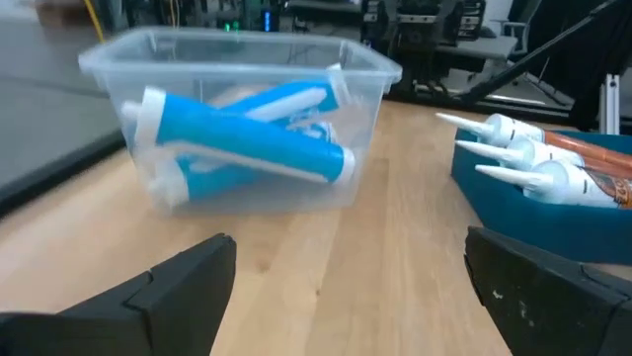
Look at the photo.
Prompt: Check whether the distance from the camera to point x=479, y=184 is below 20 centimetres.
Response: No

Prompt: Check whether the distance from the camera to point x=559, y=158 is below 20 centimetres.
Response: No

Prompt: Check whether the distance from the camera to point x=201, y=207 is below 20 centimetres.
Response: No

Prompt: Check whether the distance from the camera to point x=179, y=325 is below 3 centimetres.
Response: No

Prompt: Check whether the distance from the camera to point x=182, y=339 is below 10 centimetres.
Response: Yes

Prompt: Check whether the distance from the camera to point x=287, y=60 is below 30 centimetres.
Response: No

